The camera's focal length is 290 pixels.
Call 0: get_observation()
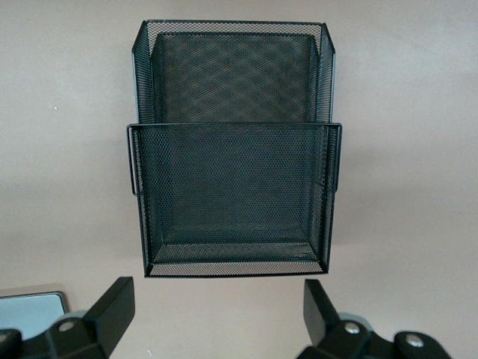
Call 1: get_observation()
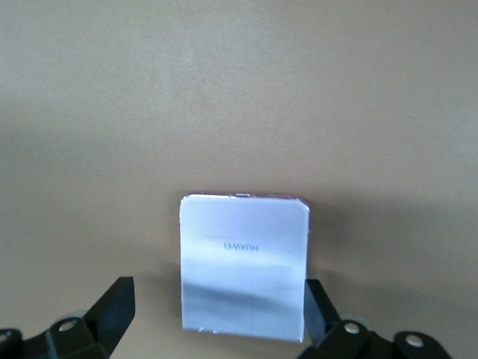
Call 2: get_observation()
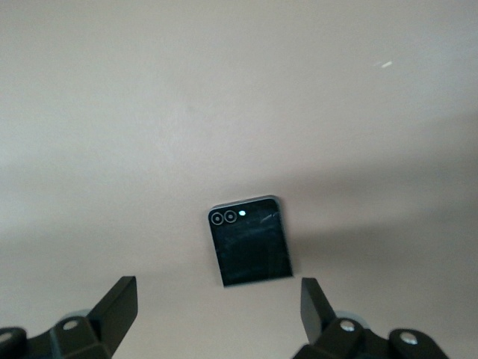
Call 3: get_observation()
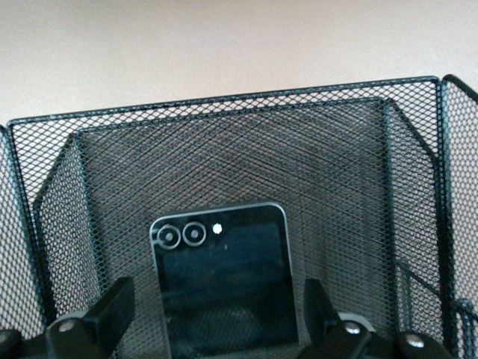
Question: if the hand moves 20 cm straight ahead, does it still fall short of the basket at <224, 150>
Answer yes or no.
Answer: no

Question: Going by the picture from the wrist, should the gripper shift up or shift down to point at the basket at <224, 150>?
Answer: up

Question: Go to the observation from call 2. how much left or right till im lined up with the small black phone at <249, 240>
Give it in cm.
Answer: right: 2.1

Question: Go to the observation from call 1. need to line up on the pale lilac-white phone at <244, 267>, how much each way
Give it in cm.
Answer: right: 1.3, up: 0.9

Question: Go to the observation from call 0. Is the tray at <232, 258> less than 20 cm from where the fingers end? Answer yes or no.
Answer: no

